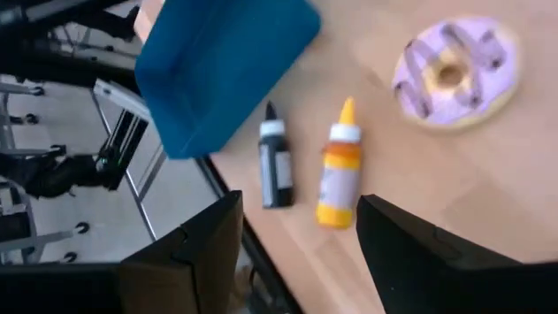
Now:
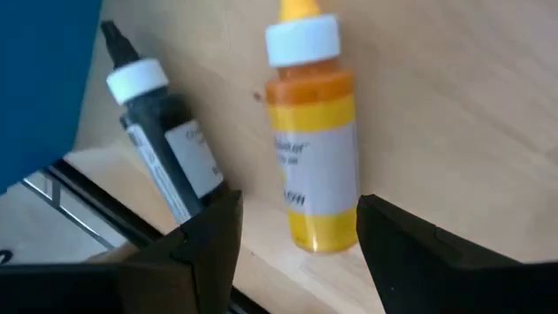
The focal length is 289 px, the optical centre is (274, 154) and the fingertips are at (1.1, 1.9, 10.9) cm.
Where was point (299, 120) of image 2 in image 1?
[335, 163]
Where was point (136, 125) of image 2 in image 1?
[266, 144]
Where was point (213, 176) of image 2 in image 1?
[288, 181]
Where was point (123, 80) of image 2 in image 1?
[267, 126]
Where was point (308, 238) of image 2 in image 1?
[324, 217]
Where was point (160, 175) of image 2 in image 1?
[266, 172]
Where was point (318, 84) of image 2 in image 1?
[347, 151]
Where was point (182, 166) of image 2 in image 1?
[277, 171]
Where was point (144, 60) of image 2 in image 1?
[279, 121]
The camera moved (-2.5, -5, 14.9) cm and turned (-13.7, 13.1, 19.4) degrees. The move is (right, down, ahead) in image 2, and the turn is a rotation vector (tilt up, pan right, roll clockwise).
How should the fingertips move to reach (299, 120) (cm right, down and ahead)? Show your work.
In image 1: (335, 163)
Lens distortion: small
With the camera's turn undone = (335, 163) rotated by (13.7, -13.1, -19.4) degrees = (257, 85)
Shift in x = 257 - 299 = -42 px
Pixels from centre = 257 - 274 = -17 px
Depth = (focal length * move right - pixels from centre * move ahead) / shift = (289 * (-2.5) - (-17) * 14.9) / (-42) = (-722.5 - (-253.3)) / (-42) = -469.2 / (-42) = 11.2 cm
Right of the camera = (x - centre x) * depth / focal length = (299 - 274) * 11.2 / 289 = 1.0 cm
Down from the camera = (y - centre y) * depth / focal length = (120 - 154) * 11.2 / 289 = -1.3 cm
Offset = (right, down, depth) - fingertips = (1.0, -1.3, 11.2) - (1.1, 1.9, 10.9) = (-0.1, -3.2, 0.3) cm
Would closing now pinch that exact spot? no
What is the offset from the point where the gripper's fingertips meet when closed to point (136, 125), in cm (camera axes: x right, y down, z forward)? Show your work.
In image 1: (266, 144)
Lens distortion: small
With the camera's turn undone = (266, 144) rotated by (13.7, -13.1, -19.4) degrees = (182, 88)
Shift in x = 182 - 136 = 46 px
Pixels from centre = 182 - 274 = -92 px
Depth = (focal length * move right - pixels from centre * move ahead) / shift = (289 * (-2.5) - (-92) * 14.9) / 46 = (-722.5 - (-1370.8)) / 46 = 648.3 / 46 = 14.1 cm
Right of the camera = (x - centre x) * depth / focal length = (136 - 274) * 14.1 / 289 = -6.7 cm
Down from the camera = (y - centre y) * depth / focal length = (125 - 154) * 14.1 / 289 = -1.4 cm
Offset = (right, down, depth) - fingertips = (-6.7, -1.4, 14.1) - (1.1, 1.9, 10.9) = (-7.8, -3.3, 3.2) cm
Would closing now pinch that exact spot? no
